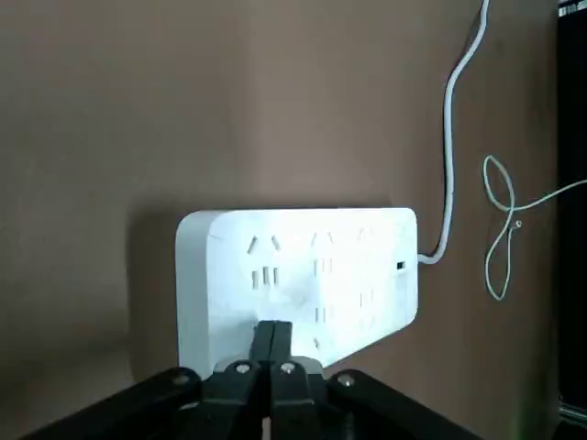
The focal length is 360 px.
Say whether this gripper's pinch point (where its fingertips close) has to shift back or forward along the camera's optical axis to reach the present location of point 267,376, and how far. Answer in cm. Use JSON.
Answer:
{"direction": "back", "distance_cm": 3.8}

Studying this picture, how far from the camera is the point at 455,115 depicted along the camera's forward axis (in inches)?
16.05

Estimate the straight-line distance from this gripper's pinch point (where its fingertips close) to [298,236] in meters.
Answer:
0.050

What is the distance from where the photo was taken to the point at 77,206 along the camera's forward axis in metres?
0.130

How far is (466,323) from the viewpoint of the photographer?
439 mm

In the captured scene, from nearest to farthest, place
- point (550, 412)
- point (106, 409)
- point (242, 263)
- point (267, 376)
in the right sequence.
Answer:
1. point (106, 409)
2. point (267, 376)
3. point (242, 263)
4. point (550, 412)

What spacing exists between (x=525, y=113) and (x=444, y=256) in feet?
1.574

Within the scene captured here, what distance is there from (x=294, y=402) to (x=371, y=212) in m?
0.154

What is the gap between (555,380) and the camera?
38.54 inches

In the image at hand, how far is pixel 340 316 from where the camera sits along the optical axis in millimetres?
199

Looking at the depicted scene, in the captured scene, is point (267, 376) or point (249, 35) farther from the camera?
point (249, 35)

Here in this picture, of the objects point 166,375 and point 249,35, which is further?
point 249,35

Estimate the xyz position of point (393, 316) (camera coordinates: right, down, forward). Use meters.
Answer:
(0.066, 0.062, 0.240)

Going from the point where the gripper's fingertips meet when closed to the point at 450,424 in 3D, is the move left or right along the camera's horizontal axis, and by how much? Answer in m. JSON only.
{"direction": "right", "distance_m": 0.045}

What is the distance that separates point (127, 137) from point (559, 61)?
4.029 ft

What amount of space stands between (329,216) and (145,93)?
0.348 feet

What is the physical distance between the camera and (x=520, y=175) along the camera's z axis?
65.5 cm

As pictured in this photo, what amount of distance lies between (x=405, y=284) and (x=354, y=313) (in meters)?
0.064

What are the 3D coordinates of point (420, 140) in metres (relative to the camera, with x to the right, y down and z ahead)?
(0.121, -0.081, 0.341)

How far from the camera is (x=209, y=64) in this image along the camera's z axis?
17.1cm

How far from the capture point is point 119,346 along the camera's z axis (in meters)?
0.141

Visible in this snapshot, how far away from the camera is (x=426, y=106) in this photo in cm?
35.1

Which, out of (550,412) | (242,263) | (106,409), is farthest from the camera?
(550,412)

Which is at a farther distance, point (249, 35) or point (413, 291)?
point (413, 291)

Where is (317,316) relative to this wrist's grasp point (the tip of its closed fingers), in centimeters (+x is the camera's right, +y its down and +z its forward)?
(2.0, -0.3, 3.0)

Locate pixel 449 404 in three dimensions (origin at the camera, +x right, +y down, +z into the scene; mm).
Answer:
(176, 205, 402)

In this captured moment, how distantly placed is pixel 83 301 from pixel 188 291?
1.51 inches
